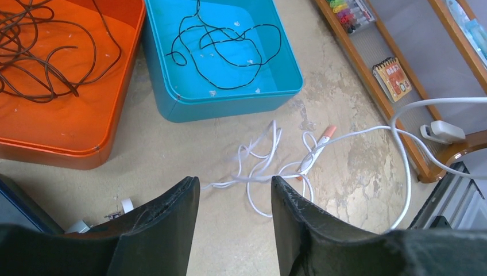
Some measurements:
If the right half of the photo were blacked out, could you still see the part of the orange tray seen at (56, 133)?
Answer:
yes
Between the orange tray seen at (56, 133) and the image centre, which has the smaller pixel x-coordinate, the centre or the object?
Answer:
the object
